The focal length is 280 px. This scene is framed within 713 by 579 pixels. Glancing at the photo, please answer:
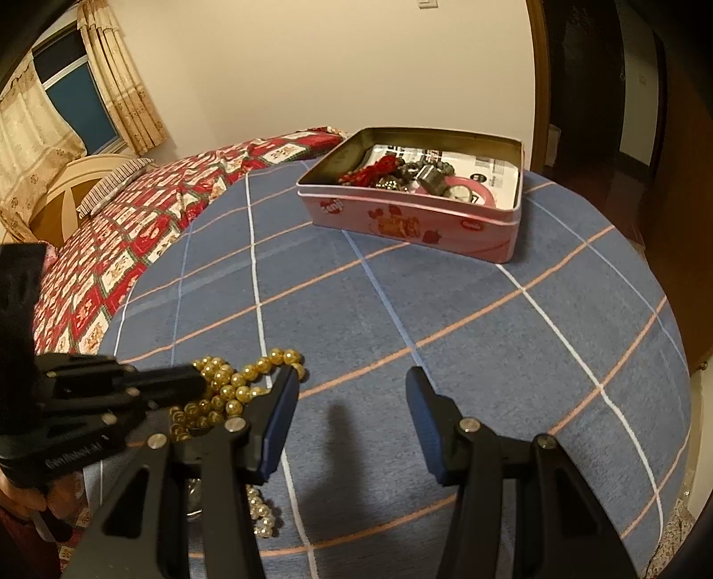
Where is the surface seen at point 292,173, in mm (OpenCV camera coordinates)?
(-78, -183, 349)

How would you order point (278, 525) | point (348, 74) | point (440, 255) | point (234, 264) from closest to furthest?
1. point (278, 525)
2. point (440, 255)
3. point (234, 264)
4. point (348, 74)

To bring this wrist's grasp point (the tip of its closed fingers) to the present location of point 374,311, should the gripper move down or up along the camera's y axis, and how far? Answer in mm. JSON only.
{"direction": "up", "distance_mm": 31}

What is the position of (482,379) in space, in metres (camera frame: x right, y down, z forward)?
(0.074, 0.042, 0.134)

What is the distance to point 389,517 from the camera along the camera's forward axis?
10.0cm

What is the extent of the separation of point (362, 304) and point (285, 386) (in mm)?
98

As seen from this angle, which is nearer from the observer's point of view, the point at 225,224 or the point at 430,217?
the point at 430,217

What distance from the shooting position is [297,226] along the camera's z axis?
27.0 cm

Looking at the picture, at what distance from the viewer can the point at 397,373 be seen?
0.150 metres

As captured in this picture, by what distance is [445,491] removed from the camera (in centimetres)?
10.2

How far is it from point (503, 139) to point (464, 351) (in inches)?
9.10

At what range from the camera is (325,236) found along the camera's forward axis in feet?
0.812

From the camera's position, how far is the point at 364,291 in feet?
0.638

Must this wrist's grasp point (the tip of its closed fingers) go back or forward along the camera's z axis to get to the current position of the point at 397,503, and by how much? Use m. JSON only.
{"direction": "back", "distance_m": 0.026}

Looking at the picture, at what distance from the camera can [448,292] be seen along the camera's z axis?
0.582ft

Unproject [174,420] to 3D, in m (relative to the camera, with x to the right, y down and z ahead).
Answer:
(-0.114, 0.077, 0.143)

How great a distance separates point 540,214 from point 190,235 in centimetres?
40.2

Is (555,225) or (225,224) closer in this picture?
(555,225)

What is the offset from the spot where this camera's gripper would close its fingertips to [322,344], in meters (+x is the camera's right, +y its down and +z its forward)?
(-0.017, -0.011, 0.046)

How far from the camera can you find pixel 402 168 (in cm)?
24.7

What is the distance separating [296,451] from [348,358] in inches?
2.52

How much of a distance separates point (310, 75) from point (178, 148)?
1334 mm

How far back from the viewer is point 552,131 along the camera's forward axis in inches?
43.21

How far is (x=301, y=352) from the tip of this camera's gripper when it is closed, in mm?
55

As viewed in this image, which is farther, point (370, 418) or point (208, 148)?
point (208, 148)

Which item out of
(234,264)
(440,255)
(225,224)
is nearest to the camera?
(440,255)
